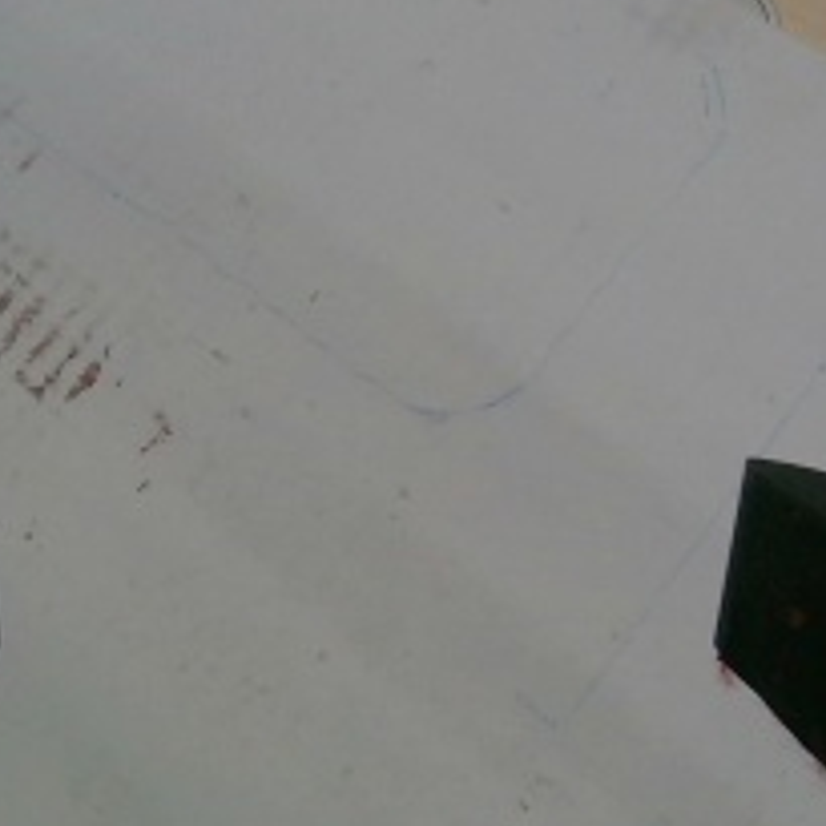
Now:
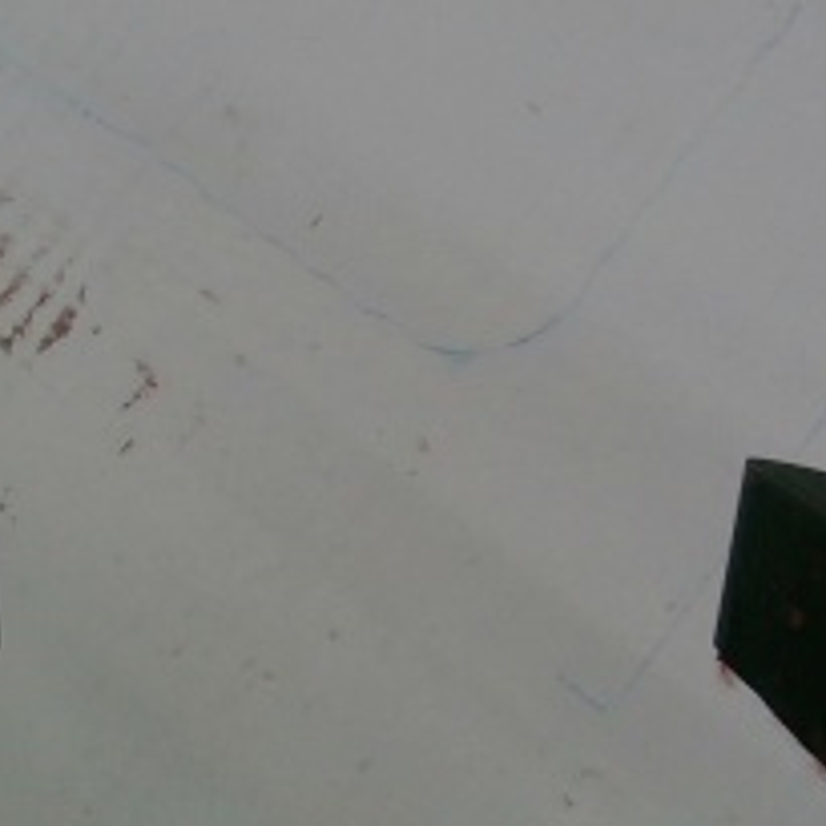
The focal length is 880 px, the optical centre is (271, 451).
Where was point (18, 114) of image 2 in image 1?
[55, 193]
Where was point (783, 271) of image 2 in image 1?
[712, 353]
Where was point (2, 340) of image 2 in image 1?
[34, 388]
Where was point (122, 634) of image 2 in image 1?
[134, 651]
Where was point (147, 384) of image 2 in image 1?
[163, 432]
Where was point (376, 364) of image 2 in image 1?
[364, 421]
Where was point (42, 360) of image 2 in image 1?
[69, 408]
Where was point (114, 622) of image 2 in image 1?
[127, 640]
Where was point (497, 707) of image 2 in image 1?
[464, 722]
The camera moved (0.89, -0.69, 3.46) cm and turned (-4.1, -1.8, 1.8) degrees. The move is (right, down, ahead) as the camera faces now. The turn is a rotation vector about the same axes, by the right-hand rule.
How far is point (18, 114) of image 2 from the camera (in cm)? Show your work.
Same point in image 1: (55, 193)
Lens distortion: small
Corrected for the turn = (55, 193) rotated by (4.1, 1.8, -1.8) degrees = (70, 132)
Disparity in x = 70 - 18 = 52 px
Pixels from centre = 70 - 271 = -201 px
Depth = (focal length · move right - pixels from centre · move ahead) / disparity = (880 · 0.89 - (-201) · 3.46) / 52 = (783.2 - (-695.46)) / 52 = 1478.66 / 52 = 28.4 cm
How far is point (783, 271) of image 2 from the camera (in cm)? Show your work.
Same point in image 1: (712, 353)
Lens distortion: small
Corrected for the turn = (712, 353) rotated by (4.1, 1.8, -1.8) degrees = (748, 272)
Disparity in x = 748 - 783 = -35 px
Pixels from centre = 748 - 271 = 477 px
Depth = (focal length · move right - pixels from centre · move ahead) / disparity = (880 · 0.89 - 477 · 3.46) / (-35) = (783.2 - 1650.42) / (-35) = -867.22 / (-35) = 24.8 cm
